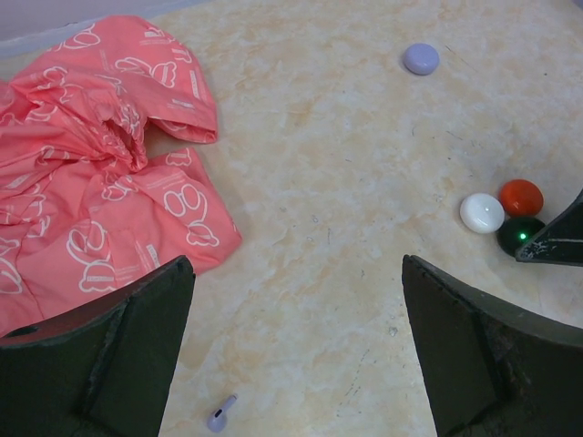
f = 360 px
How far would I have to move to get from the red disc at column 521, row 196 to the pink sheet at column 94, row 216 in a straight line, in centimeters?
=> 45.4
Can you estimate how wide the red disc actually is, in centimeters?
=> 4.9
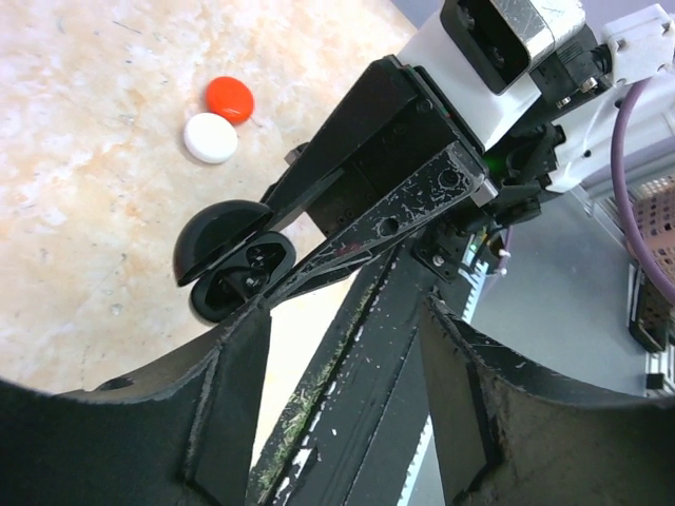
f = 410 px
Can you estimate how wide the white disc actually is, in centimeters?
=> 4.8
